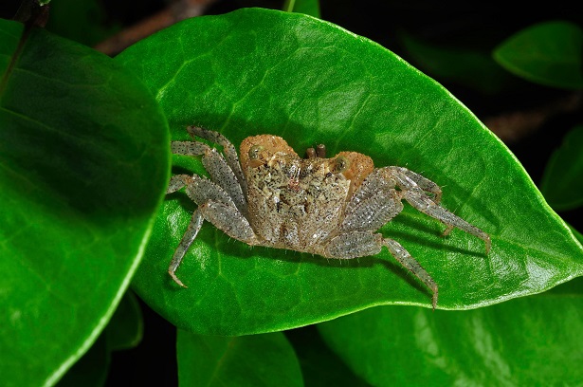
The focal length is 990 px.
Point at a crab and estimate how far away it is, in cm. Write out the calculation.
Location: (303, 200)
Edges: (170, 180), (488, 237)
Span in the image = sqrt((488 - 170)**2 + (237 - 180)**2) = 323 px
True span ~ 5.0 cm
Distance from the camera = focal length * true span / span in the image = 990 * 5.0 / 323 = 15.3 cm
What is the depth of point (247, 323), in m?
0.133
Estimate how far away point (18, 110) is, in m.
0.121
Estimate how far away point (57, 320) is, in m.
0.109
